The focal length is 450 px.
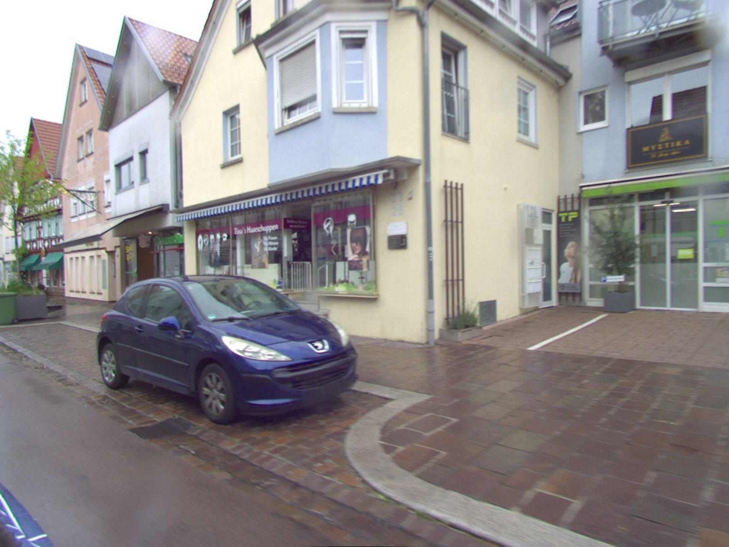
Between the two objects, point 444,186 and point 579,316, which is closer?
point 444,186

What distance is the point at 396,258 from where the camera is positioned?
8.59 metres

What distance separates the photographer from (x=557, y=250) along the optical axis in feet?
40.7

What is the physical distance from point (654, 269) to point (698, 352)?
5.20 meters

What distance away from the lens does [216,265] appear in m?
13.2

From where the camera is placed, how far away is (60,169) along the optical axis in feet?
88.0

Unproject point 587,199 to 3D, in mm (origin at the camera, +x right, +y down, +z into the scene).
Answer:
(5934, -1898, 12135)

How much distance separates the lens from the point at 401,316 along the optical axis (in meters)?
8.52

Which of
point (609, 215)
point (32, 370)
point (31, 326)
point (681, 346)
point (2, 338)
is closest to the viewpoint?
point (681, 346)

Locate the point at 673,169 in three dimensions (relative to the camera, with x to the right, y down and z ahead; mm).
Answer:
(7225, -2360, 10679)

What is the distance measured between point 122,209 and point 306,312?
16253 millimetres

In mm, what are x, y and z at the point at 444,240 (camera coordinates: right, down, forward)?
(1522, -612, 8651)

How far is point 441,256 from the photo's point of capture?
8575 mm

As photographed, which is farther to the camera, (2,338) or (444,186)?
(2,338)

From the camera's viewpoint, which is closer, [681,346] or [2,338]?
[681,346]

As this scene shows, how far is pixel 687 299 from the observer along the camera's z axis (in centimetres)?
1076

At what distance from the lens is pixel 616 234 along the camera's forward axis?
35.6 ft

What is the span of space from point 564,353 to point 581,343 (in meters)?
0.70

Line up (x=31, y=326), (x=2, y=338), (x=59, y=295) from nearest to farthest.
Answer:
(x=2, y=338) < (x=31, y=326) < (x=59, y=295)

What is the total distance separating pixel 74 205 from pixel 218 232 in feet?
58.4

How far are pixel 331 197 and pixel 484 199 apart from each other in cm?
327

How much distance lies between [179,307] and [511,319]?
743 cm

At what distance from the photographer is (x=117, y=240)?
68.1ft
